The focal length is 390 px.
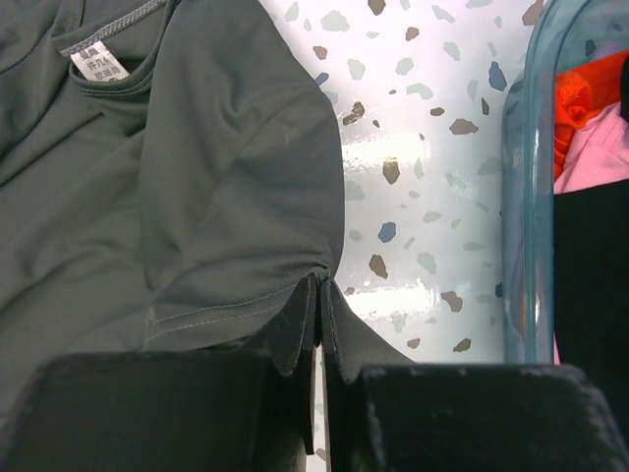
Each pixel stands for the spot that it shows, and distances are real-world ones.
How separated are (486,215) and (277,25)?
8.04 inches

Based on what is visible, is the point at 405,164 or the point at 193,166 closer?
the point at 193,166

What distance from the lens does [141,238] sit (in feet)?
0.876

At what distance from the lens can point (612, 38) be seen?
279 millimetres

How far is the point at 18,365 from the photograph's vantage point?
0.268m

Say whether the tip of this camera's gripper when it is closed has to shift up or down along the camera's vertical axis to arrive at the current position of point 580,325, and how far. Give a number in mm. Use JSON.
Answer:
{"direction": "down", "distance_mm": 35}

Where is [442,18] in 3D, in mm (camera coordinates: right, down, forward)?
(86, -161, 275)

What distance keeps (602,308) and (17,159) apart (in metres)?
0.390

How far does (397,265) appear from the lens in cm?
28.6

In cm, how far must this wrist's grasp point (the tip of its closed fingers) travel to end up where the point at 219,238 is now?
10.2

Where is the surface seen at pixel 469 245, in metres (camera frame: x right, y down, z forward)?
(0.110, 0.002, 0.288)

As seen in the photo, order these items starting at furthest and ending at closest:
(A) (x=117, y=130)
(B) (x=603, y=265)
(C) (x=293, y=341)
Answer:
(A) (x=117, y=130) → (B) (x=603, y=265) → (C) (x=293, y=341)

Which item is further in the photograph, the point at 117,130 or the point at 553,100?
the point at 117,130

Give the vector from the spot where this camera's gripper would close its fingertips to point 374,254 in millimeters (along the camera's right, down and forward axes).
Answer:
(40, -9, 135)

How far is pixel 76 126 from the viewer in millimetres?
256

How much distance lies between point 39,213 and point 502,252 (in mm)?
325

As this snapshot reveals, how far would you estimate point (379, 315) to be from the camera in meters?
0.288

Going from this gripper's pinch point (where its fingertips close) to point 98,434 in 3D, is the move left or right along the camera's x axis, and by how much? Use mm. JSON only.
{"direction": "left", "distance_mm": 16}

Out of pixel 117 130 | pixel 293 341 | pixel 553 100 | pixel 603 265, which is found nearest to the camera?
pixel 293 341

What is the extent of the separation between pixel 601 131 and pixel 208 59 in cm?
24.3

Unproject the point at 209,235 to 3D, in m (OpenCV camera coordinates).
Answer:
(-0.068, -0.004, 0.234)

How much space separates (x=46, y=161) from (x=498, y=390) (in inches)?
12.29

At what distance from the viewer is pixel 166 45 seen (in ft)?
0.760

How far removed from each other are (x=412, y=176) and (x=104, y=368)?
0.269 metres

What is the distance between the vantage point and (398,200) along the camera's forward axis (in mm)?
283

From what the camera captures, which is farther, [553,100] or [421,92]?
[421,92]

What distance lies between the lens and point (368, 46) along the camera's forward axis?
0.273 meters
